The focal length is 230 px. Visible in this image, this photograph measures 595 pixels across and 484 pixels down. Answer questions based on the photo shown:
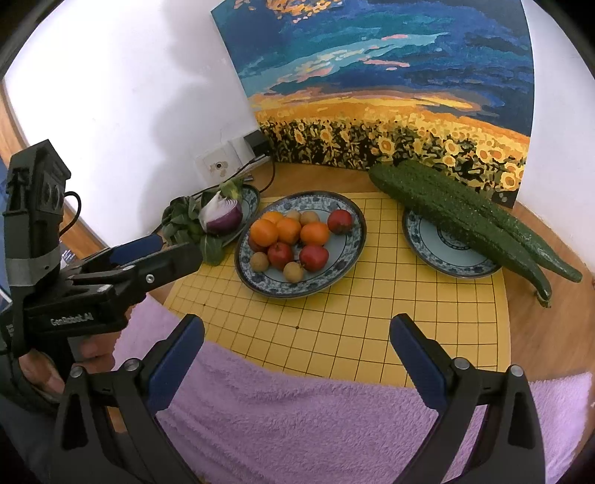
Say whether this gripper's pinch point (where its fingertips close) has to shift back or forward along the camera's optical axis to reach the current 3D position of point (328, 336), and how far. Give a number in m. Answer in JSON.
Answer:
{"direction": "forward", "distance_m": 0.086}

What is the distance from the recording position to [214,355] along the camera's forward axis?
0.745ft

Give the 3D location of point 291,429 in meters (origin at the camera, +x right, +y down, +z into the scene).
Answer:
(-0.006, 0.158, 0.155)

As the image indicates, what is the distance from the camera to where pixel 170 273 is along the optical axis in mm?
115

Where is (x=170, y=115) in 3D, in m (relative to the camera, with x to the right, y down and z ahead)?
(-0.260, -0.273, 0.356)

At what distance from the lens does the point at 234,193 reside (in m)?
0.393

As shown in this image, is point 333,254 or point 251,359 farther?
point 333,254

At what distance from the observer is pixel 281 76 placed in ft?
1.010

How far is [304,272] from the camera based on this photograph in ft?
0.875

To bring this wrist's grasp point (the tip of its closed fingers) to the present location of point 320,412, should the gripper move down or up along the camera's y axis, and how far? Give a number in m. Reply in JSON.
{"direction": "down", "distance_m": 0.104}

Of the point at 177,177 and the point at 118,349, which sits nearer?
the point at 118,349

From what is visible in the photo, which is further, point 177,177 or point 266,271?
point 177,177

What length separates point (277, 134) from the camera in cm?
42.7

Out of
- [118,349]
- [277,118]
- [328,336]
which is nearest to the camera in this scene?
[328,336]

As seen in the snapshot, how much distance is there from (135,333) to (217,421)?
22.4cm

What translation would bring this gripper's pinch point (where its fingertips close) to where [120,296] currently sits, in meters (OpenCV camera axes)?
(-0.082, -0.015, -0.050)

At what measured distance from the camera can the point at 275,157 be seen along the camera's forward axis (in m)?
0.487

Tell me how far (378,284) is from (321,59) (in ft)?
1.045

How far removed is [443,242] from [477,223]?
5.4cm

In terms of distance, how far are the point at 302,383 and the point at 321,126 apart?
0.374m

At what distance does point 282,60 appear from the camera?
279mm

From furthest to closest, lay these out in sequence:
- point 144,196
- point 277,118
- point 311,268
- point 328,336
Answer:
point 144,196, point 277,118, point 311,268, point 328,336

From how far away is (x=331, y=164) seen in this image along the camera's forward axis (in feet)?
1.342

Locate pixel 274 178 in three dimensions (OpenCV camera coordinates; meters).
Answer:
(-0.048, -0.144, 0.450)

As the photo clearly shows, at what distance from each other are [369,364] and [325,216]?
0.203m

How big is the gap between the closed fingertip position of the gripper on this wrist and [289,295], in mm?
109

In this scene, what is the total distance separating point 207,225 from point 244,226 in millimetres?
57
